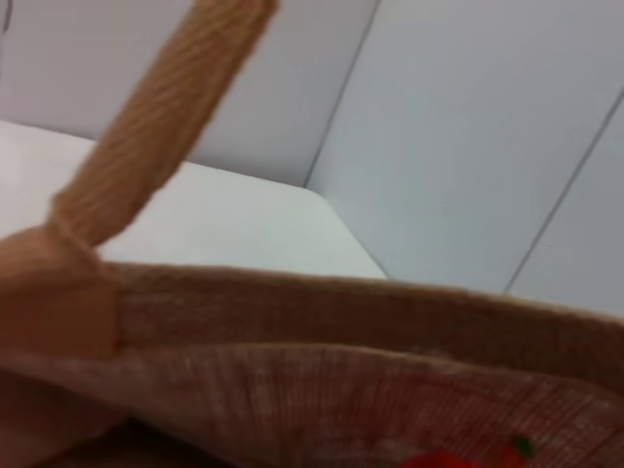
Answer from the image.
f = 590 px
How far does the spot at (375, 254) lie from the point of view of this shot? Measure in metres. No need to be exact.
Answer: 0.67 metres
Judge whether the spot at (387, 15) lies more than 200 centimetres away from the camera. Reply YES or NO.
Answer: NO
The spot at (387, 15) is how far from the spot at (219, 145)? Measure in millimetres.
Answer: 269 millimetres
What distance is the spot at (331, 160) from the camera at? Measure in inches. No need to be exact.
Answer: 32 inches
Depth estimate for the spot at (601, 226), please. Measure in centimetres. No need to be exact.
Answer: 42 centimetres
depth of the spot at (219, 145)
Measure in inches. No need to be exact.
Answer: 31 inches
